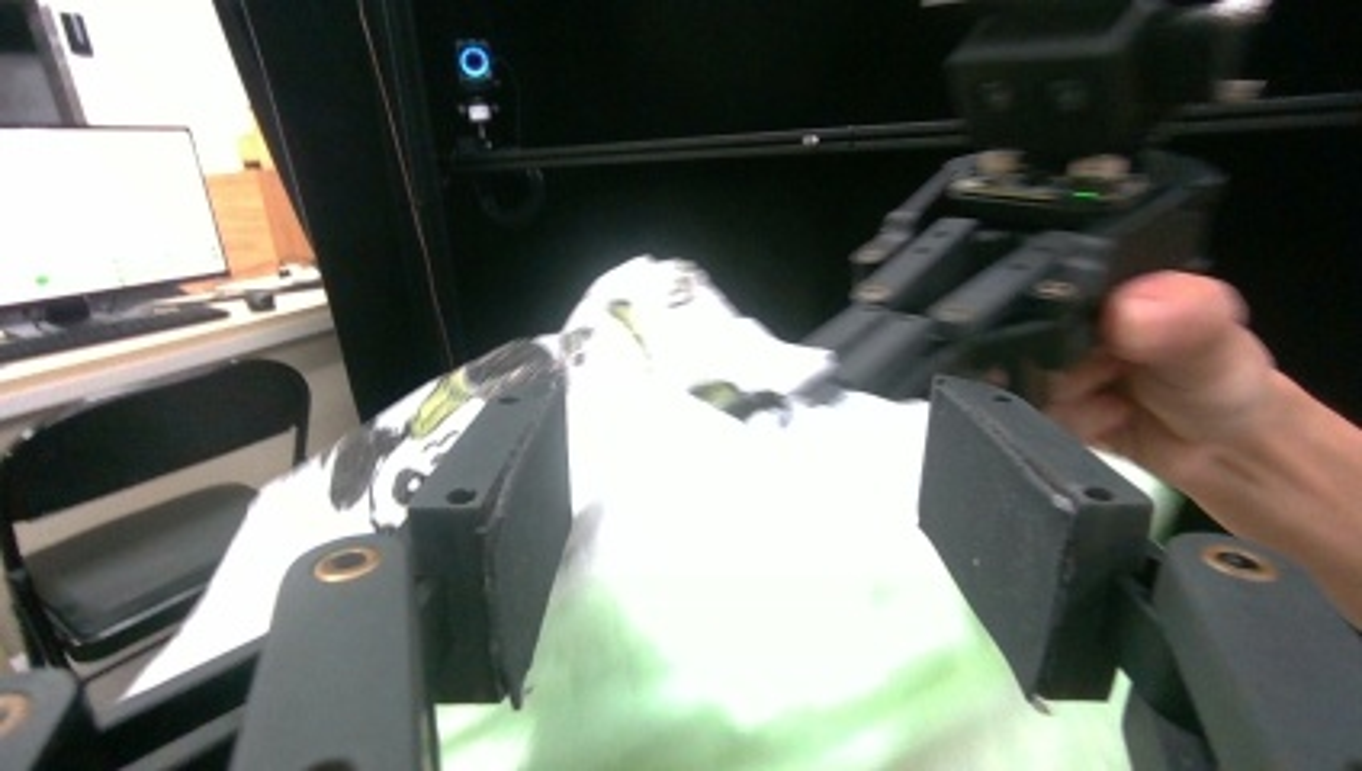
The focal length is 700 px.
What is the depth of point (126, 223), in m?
1.51
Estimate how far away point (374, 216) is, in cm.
142.0
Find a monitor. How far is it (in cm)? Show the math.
Position in the image: (107, 207)
Edges: (114, 130), (114, 300)
Apparent span = 300 − 130 = 170 px
Physical span ≈ 36.4 cm
Depth = focal length × physical span / apparent span = 700 × 36.4 / 170 = 149.9 cm
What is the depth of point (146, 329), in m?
1.46
